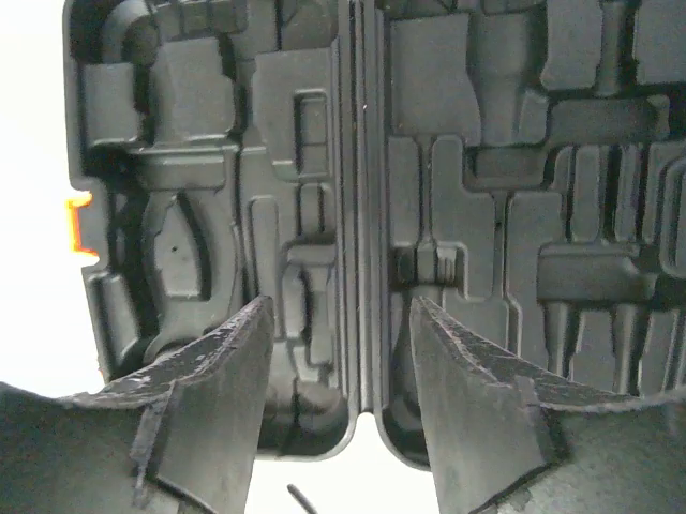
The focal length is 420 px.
Weighing pixel column 436, row 270 against pixel column 172, row 332 for camera distance, the nearer is pixel column 436, row 270.
From the camera's viewpoint, the farther of pixel column 661, row 329 and pixel column 2, row 222 is pixel column 2, row 222.
Comparing pixel column 530, row 125 with pixel column 54, row 315, the nearer to the camera is pixel column 530, row 125.
Pixel column 21, row 76 has a depth from the camera of 24 cm.
